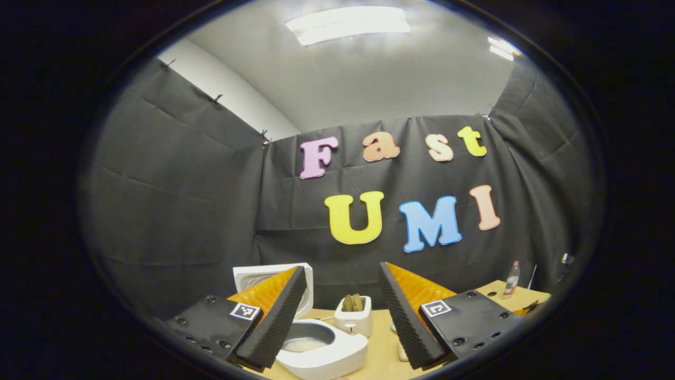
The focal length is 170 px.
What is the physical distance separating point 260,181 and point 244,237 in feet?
1.707

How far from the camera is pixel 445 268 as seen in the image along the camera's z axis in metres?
0.673

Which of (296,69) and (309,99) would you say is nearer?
(296,69)

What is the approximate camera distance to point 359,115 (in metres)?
2.609

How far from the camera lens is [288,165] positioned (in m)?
1.228

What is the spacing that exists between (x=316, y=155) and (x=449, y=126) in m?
1.041

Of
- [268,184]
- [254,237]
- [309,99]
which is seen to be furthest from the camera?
[309,99]

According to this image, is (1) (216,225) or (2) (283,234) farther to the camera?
(2) (283,234)

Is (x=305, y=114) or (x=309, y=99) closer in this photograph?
(x=309, y=99)

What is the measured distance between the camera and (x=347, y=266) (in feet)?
2.791

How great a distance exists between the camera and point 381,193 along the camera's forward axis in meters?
0.941

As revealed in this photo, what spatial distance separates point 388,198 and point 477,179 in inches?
24.18

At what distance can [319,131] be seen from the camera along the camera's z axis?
1282 millimetres

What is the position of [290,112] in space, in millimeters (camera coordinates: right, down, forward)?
(-842, -1585, 2608)

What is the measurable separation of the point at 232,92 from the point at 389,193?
2310 mm

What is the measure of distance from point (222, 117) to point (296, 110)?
6.412 feet

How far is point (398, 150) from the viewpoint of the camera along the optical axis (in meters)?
1.006

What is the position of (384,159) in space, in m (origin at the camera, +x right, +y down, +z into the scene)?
(0.294, -0.232, 1.021)

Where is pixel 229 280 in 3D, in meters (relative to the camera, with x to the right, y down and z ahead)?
(-0.642, 0.598, 0.709)

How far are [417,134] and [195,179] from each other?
1418 mm

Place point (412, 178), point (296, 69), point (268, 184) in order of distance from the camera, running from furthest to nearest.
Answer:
point (296, 69), point (268, 184), point (412, 178)

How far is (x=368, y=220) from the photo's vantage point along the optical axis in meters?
0.918

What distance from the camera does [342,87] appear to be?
6.638 feet
